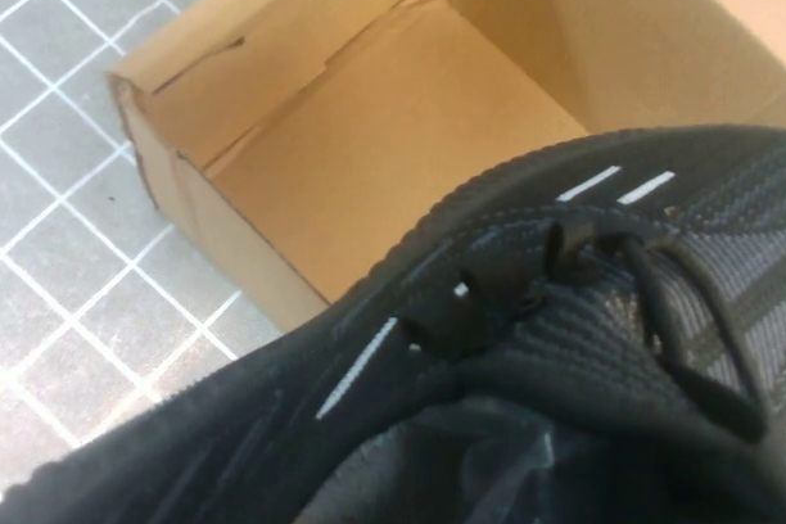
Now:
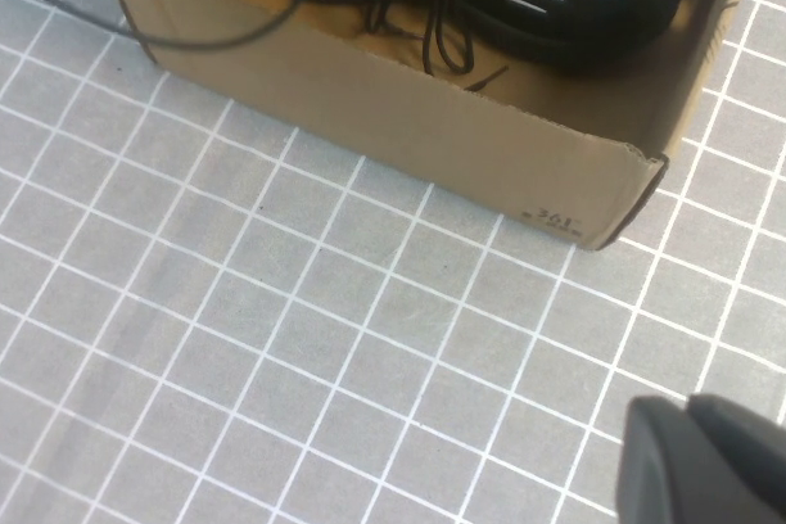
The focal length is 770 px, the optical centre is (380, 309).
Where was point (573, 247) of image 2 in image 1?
out of view
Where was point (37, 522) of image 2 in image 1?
out of view
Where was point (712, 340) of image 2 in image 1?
out of view
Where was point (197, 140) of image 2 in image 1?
[180, 329]
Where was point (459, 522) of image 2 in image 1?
out of view
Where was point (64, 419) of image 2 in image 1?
out of view
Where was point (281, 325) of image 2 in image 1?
out of view
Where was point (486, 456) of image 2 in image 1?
out of view
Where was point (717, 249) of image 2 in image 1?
out of view
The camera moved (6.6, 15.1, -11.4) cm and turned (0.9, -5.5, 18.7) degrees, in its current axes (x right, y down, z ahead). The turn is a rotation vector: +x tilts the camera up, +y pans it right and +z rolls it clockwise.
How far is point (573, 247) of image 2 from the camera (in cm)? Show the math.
Same point in image 1: out of view, so can't triangulate
Estimated depth ≈ 47.7 cm
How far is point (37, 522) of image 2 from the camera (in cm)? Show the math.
Same point in image 1: out of view, so can't triangulate
Estimated depth ≈ 44.4 cm
